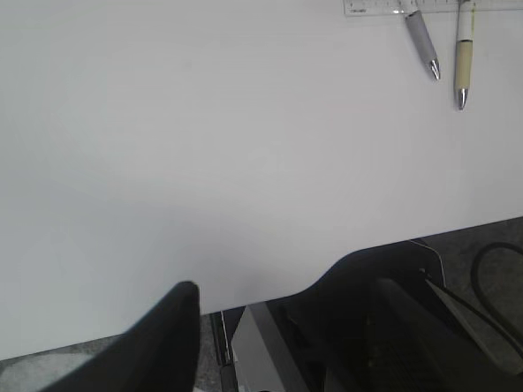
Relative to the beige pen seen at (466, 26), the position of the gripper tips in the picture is lower.
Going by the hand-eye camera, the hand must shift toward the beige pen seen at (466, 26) up.
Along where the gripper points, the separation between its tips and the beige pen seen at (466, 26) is 11.0 inches.
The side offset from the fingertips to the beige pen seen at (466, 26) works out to 5.8 inches right.
